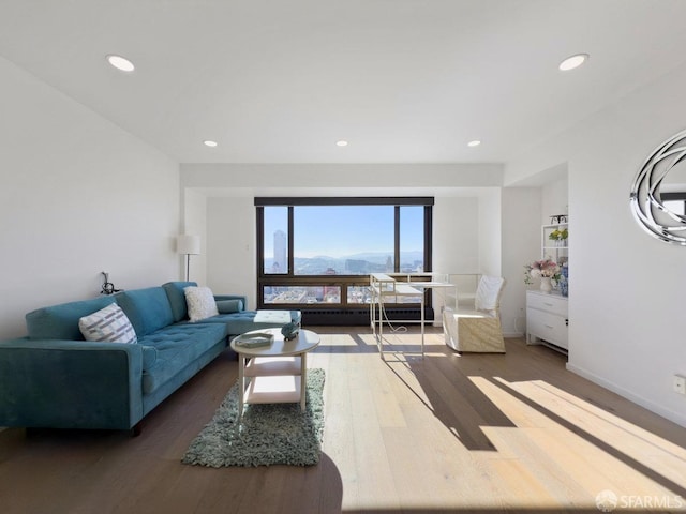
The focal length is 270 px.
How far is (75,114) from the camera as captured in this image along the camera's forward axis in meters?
2.41

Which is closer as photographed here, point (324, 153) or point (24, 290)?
point (24, 290)

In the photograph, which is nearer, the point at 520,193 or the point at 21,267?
the point at 21,267

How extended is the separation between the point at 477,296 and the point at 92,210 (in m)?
4.60

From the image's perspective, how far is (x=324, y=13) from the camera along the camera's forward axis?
4.95ft

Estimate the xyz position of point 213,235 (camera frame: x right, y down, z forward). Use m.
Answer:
(-2.19, -0.37, 4.66)

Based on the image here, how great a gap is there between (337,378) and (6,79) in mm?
3426

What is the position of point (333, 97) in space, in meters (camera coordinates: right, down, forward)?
(-0.08, -1.34, 2.31)

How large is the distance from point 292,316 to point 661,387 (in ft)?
11.1

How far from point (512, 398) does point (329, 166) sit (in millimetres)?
3469

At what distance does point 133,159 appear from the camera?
3.10 metres

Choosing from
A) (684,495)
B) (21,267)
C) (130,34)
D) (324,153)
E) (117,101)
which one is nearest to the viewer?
(684,495)

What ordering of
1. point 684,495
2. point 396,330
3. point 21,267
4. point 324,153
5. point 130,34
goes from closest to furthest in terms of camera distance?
point 684,495
point 130,34
point 21,267
point 324,153
point 396,330

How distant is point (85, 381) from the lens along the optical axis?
1.68m

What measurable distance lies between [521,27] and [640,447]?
2655 mm

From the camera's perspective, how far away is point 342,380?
103 inches

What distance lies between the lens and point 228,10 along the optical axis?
149 centimetres

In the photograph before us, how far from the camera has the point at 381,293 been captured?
3273 millimetres

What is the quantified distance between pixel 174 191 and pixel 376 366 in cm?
360

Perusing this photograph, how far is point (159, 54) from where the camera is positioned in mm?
1823

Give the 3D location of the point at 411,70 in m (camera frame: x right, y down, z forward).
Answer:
(0.49, -1.34, 1.97)

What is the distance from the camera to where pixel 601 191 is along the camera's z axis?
8.23 feet

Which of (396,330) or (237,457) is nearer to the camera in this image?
(237,457)
